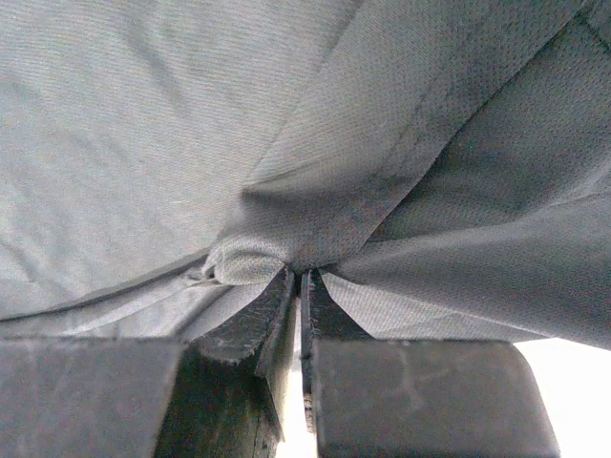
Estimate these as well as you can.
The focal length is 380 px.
| range to the surface at (556, 369) | 0.209 metres |
| range to the surface at (340, 176) | 0.136 metres |
| the surface at (551, 312) range from camera | 0.151 metres |
| depth at the surface at (154, 304) | 0.218 metres |
| the surface at (585, 79) depth from viewpoint | 0.109 metres |
| the surface at (244, 103) z-depth | 0.133 metres |
| the surface at (240, 333) distance from the surface at (551, 312) | 0.133 metres |
| the surface at (240, 333) distance from lens | 0.081 metres |
